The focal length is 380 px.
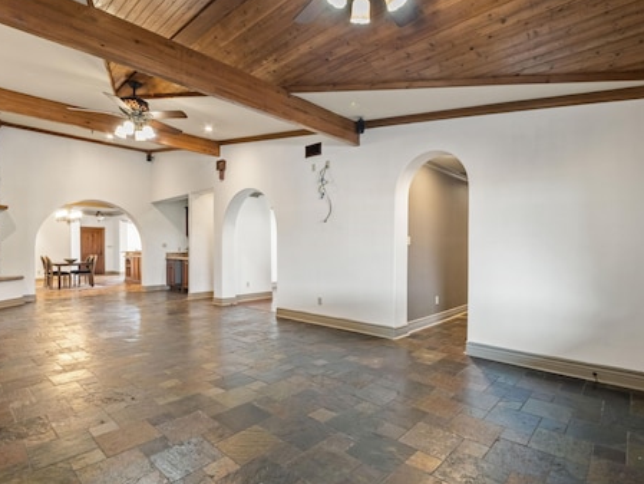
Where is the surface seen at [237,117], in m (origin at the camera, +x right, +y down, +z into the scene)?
(-1.22, -1.83, 5.65)

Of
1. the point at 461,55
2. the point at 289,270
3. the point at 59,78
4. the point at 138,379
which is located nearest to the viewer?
the point at 461,55

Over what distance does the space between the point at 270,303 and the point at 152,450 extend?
546 cm

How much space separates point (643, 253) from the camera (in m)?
3.13

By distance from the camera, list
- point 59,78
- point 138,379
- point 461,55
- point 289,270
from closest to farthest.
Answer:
point 461,55
point 138,379
point 59,78
point 289,270

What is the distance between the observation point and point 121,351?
4587mm

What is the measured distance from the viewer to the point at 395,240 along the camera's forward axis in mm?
4917

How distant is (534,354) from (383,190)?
260 centimetres

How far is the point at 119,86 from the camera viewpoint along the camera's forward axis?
16.7ft

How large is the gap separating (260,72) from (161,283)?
7.82 meters

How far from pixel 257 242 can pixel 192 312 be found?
2155mm

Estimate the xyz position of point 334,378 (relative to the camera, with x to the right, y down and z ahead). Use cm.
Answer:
(14, 128, 354)

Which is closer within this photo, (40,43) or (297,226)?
(40,43)

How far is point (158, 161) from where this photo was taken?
955 cm

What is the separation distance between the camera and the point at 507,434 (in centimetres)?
247

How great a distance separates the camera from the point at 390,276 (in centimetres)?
494

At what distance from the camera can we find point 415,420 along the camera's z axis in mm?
2704

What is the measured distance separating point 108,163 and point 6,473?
8193mm

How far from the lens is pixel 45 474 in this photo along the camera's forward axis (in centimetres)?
219

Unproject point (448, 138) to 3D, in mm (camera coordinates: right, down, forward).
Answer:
(1494, -1210, 4331)

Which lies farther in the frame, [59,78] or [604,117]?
[59,78]

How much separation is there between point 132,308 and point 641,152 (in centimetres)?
805
